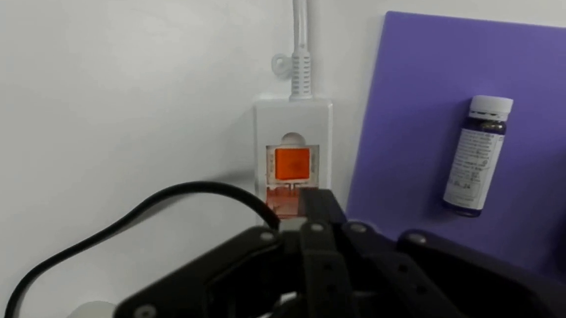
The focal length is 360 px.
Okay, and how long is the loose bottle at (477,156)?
about 7.4 cm
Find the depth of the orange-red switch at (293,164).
about 22.8 cm
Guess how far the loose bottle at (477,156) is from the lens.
about 22.9 cm
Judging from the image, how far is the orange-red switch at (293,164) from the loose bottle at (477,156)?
about 11.7 cm
